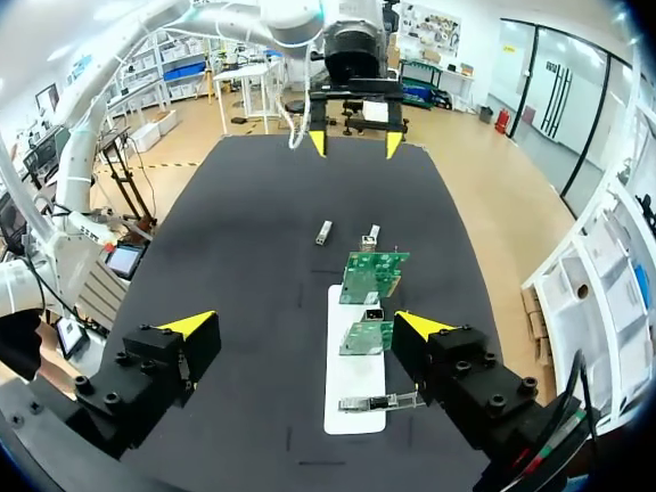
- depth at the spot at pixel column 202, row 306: 34.2 cm
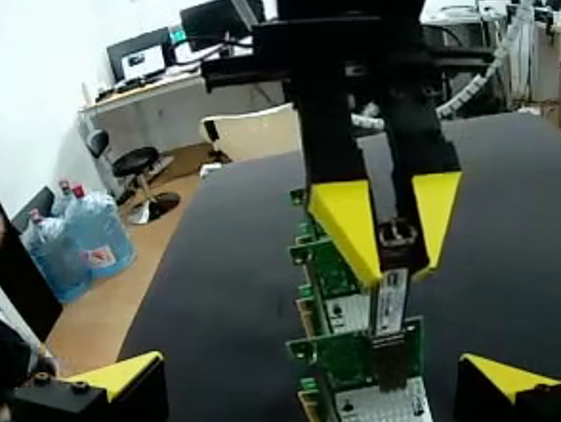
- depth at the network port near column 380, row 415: 20.1 cm
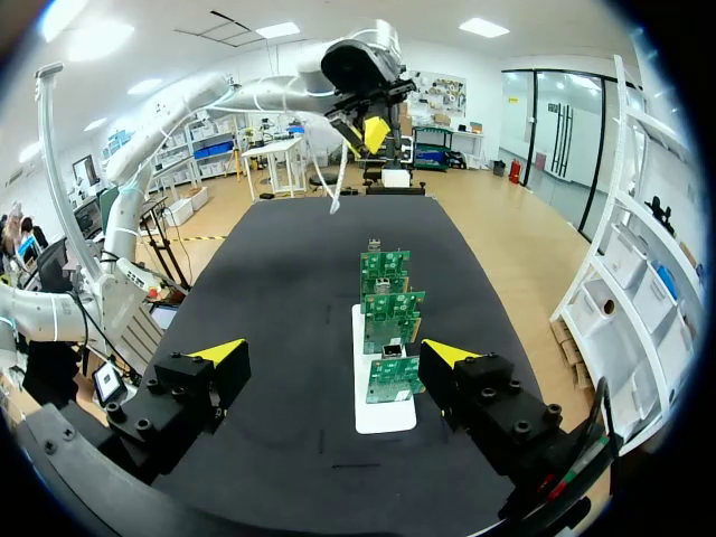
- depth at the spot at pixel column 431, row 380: 8.7 cm
